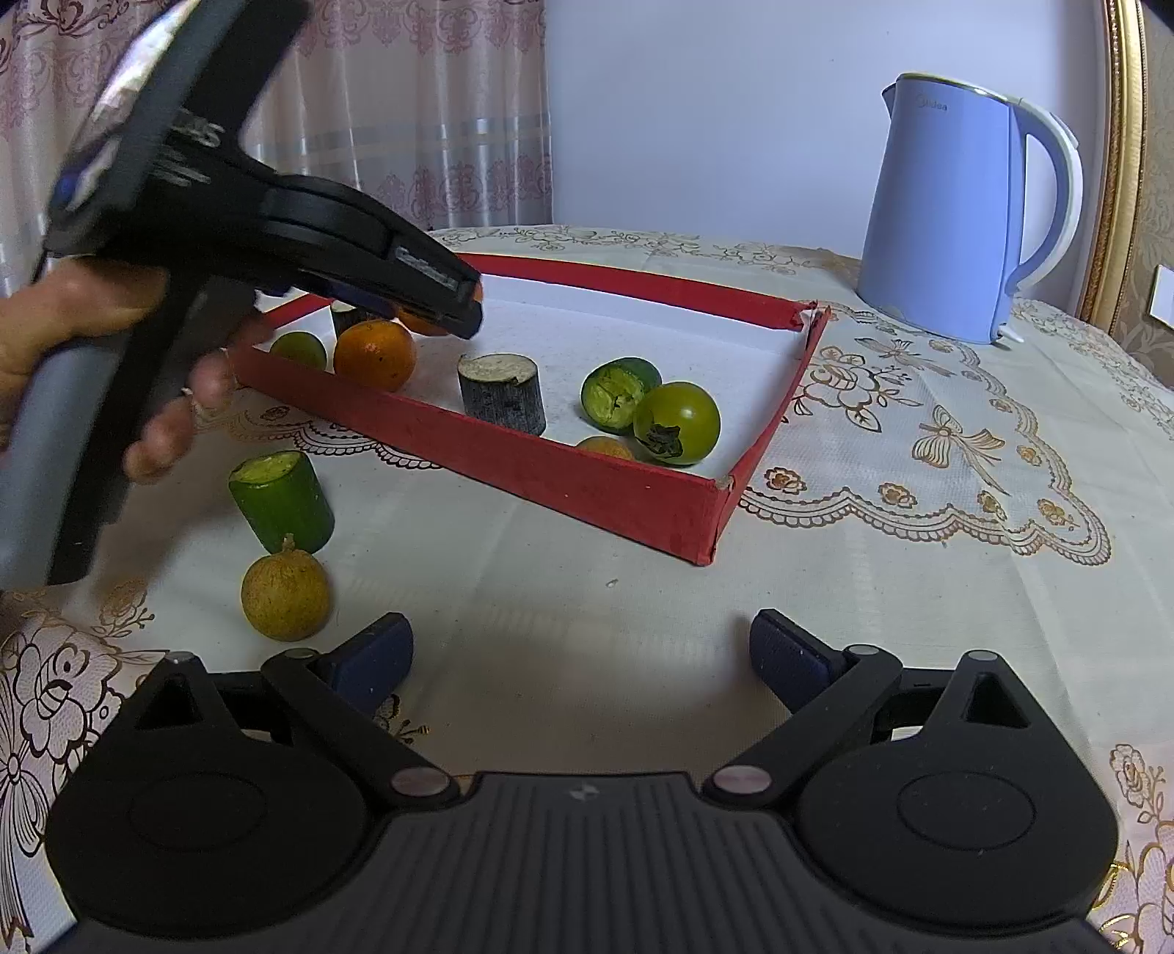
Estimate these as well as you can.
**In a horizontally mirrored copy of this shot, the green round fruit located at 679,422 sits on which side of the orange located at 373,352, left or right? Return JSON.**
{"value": "left"}

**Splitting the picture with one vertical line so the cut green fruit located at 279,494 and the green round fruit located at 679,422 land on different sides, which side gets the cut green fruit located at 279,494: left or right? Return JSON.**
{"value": "left"}

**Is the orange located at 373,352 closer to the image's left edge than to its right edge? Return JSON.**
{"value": "yes"}

